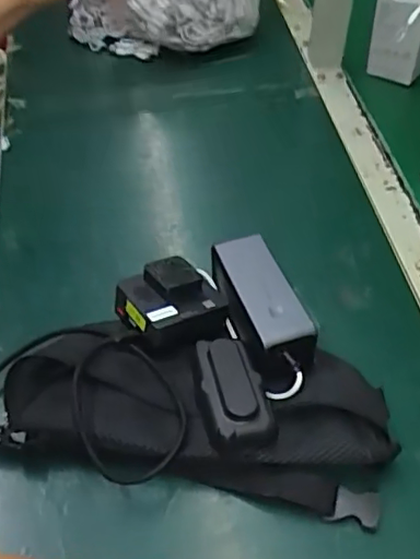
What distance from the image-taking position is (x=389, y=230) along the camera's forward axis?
0.663 metres

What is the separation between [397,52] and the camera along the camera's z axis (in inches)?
31.30

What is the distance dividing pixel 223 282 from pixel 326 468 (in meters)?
0.181

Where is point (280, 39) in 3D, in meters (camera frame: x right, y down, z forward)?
(0.095, -0.323, 0.872)

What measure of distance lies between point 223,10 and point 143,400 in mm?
543

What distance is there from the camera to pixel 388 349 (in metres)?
0.555

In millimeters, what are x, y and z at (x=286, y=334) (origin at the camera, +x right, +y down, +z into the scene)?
(60, 44, 500)

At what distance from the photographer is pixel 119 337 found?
52.4cm

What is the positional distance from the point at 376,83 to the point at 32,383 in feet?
1.976

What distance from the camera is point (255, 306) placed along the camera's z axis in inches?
20.35

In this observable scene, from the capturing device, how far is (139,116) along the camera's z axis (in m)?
0.805

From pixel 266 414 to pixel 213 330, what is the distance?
0.349ft

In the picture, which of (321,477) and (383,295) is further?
(383,295)

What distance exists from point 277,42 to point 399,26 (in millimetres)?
167

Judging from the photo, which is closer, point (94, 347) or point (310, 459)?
point (310, 459)

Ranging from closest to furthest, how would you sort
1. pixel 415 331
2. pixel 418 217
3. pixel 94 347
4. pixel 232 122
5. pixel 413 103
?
pixel 94 347, pixel 415 331, pixel 418 217, pixel 232 122, pixel 413 103

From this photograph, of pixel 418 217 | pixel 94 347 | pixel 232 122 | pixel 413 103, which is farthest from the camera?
pixel 413 103

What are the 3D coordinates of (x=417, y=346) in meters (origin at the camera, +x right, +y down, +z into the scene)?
(0.183, 0.060, 0.558)

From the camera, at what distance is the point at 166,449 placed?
1.546 ft

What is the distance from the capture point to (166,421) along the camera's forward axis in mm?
484

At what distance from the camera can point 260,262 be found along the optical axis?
553 millimetres

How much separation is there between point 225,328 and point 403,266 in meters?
0.198
